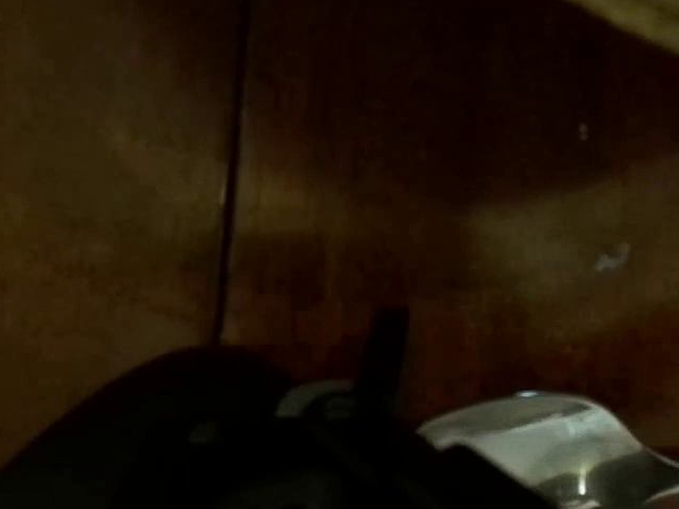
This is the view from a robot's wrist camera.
Along the camera's viewing axis, point (x=363, y=277) is 17.9cm out.
Along the camera's viewing axis, point (x=463, y=414) is 17.5cm out.
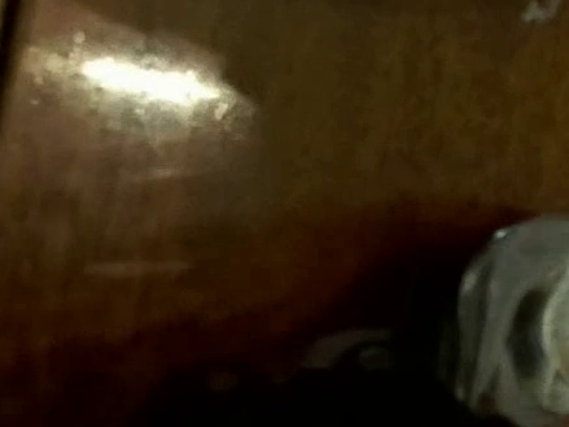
Along the camera's viewing axis, point (x=294, y=27) is 14.7cm out.
Along the camera's viewing axis, the silver spoon near (x=560, y=313) is 16.0cm out.
